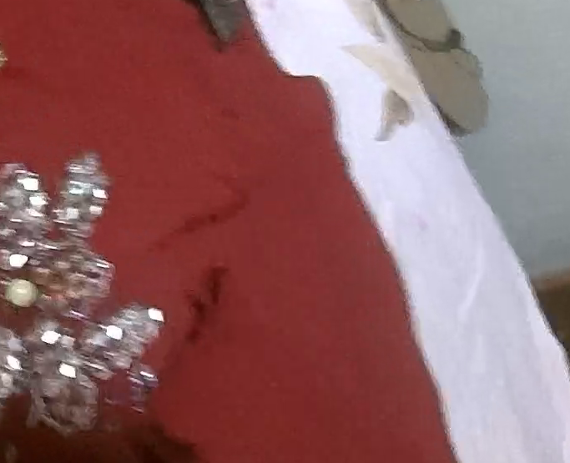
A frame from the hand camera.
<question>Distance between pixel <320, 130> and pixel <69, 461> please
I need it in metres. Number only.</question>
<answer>0.182</answer>
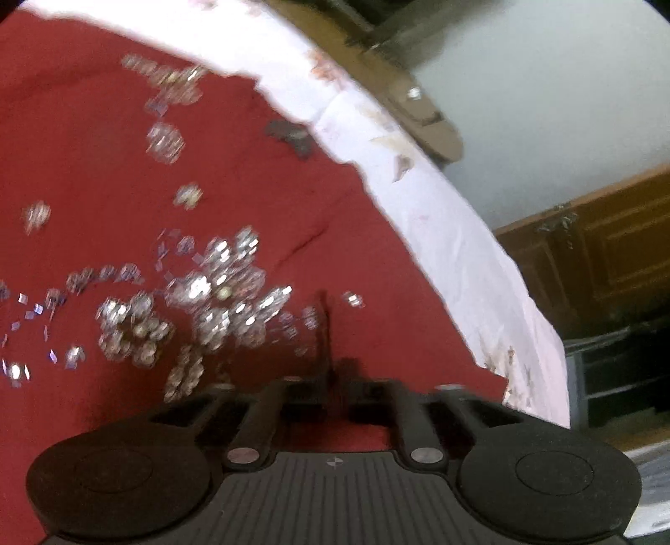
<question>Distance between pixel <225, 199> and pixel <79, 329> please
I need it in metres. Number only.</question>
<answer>0.111</answer>
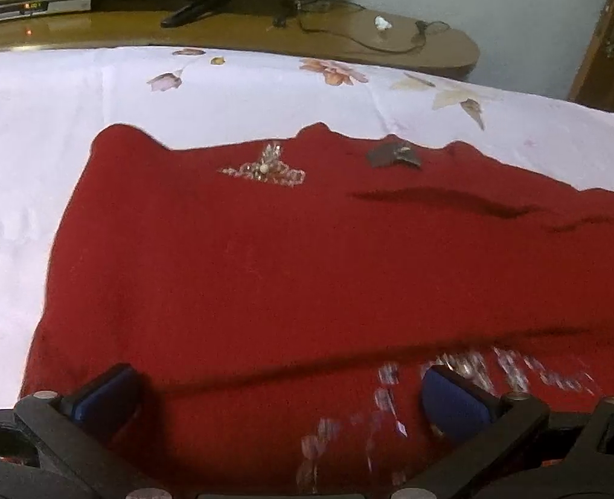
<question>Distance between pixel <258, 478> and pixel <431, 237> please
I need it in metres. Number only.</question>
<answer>0.159</answer>
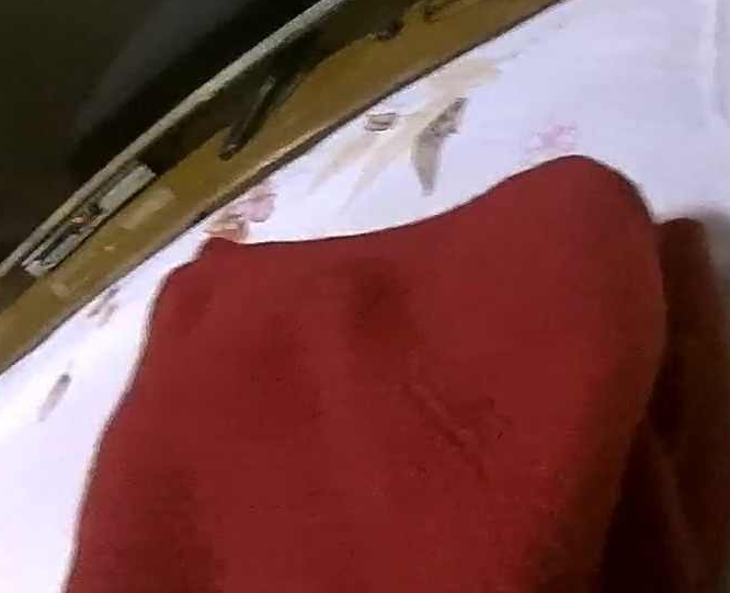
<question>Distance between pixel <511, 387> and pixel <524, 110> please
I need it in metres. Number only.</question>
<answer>0.219</answer>
